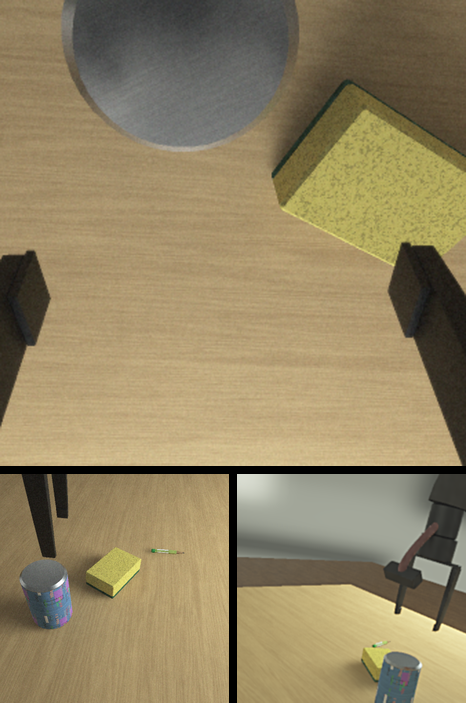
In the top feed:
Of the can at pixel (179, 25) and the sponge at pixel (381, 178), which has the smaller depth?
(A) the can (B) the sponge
A
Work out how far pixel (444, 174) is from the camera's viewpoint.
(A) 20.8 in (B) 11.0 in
B
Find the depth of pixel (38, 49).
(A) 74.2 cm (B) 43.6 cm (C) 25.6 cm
C
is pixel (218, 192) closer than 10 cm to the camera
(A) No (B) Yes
A
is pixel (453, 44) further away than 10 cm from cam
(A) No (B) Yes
B
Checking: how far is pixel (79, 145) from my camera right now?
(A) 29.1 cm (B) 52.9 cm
A
